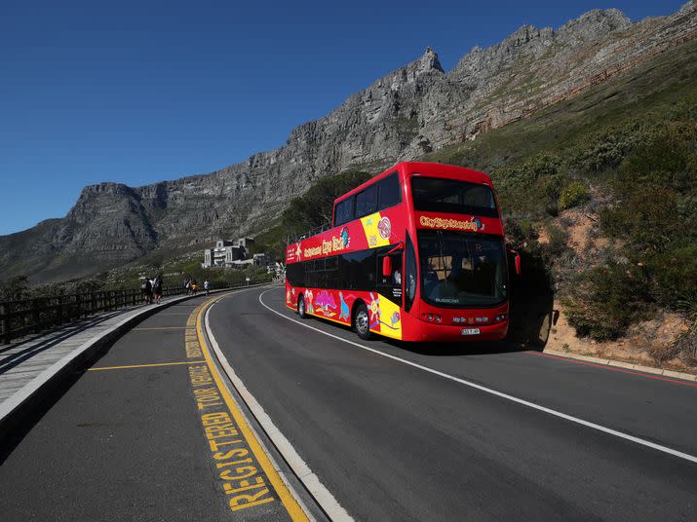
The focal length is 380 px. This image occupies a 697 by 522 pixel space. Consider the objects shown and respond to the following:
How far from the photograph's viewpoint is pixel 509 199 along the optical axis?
19.7 m

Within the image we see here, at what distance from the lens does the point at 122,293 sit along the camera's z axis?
78.1 ft

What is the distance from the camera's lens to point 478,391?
6.35m

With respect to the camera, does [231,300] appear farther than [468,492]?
Yes

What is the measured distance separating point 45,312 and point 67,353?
5.43m

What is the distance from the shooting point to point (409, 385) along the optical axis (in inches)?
268

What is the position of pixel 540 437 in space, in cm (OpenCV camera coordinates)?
(233, 215, 456)

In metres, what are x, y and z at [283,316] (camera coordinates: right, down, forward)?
(-3.12, 2.69, 18.35)

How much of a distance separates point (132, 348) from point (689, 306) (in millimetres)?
14051

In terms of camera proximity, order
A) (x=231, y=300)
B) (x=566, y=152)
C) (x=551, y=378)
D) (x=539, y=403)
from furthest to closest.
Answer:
1. (x=231, y=300)
2. (x=566, y=152)
3. (x=551, y=378)
4. (x=539, y=403)

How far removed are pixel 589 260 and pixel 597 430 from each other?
8497mm

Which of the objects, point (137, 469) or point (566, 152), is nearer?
point (137, 469)

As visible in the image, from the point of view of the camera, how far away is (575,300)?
1057 centimetres

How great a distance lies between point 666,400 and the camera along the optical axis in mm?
5792

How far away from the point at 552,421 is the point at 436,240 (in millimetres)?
5019

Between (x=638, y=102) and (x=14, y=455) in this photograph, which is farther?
(x=638, y=102)

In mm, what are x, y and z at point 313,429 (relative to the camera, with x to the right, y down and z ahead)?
(-446, 2173, 4904)

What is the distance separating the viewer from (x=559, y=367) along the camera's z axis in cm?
809

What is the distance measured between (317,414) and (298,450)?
1.12m

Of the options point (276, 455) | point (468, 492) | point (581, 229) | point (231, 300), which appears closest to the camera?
point (468, 492)

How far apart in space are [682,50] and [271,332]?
204ft

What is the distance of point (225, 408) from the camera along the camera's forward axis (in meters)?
5.72

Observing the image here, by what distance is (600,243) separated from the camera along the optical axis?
12.1 meters
